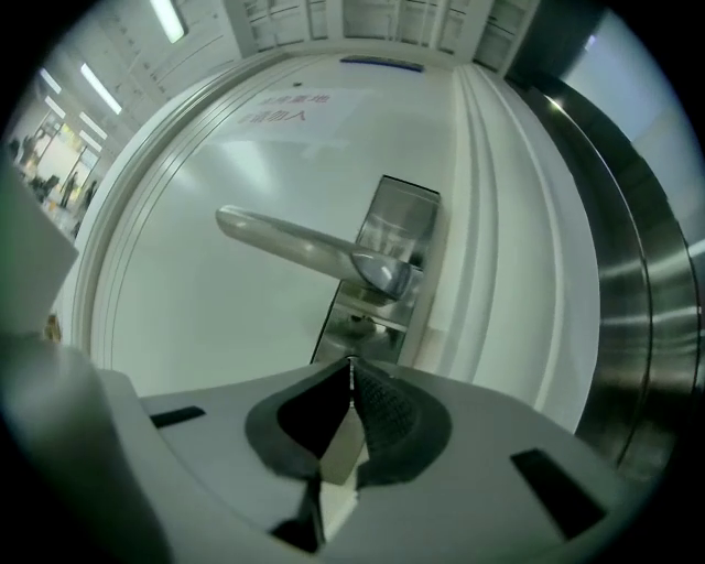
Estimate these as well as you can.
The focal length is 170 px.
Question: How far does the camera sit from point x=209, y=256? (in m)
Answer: 0.16 m.

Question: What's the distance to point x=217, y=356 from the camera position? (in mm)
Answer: 132 mm.

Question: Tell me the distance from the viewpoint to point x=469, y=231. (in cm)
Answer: 12 cm.

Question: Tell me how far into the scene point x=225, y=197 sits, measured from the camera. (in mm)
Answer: 177 mm.

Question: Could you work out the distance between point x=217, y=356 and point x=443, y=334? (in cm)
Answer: 21 cm.

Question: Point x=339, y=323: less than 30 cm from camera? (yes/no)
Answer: Yes.

